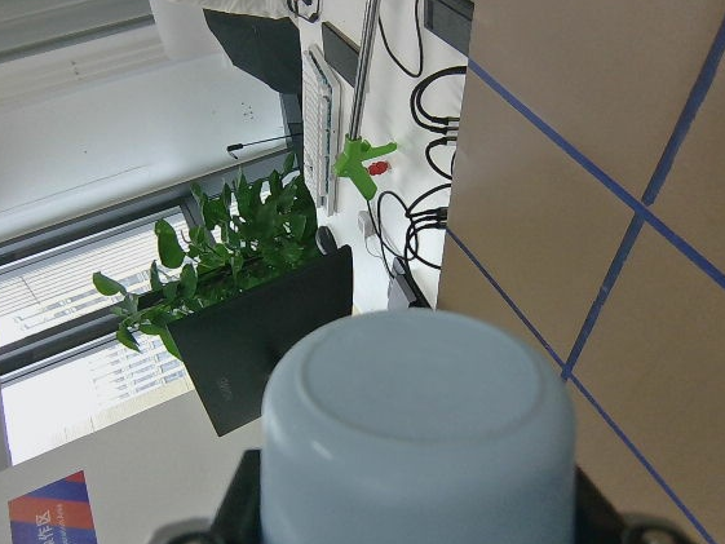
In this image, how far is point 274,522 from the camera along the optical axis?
11.2 cm

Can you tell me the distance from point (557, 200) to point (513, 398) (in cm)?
47.5

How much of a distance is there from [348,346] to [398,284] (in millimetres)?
1062

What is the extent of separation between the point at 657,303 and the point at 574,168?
0.130m

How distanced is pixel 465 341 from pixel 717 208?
35.3cm

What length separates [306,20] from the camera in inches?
45.71

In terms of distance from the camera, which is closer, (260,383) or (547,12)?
(547,12)

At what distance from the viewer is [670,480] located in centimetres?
55.8

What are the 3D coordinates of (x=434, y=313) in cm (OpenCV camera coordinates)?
(1.6, 0.9, 13.6)

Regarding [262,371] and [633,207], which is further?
[262,371]

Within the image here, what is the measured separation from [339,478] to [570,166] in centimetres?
47.2

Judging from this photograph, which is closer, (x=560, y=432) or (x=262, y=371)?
(x=560, y=432)

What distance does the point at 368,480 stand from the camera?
98 mm

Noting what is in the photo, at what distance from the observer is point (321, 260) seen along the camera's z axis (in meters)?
0.986

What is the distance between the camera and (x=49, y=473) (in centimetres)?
244.5

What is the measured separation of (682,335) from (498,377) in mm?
422

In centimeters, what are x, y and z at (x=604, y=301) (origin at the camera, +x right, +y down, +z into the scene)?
(21.9, 2.7, 54.7)

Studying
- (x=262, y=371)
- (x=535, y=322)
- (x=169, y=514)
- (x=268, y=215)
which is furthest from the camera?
(x=268, y=215)

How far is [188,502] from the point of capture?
2.370 meters

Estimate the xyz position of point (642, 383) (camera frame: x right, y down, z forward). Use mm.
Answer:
(249, 99, 539)

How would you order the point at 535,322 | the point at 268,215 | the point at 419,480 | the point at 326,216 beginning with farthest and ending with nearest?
the point at 268,215, the point at 326,216, the point at 535,322, the point at 419,480

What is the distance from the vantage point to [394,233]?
1174mm

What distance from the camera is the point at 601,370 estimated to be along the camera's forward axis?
588 mm
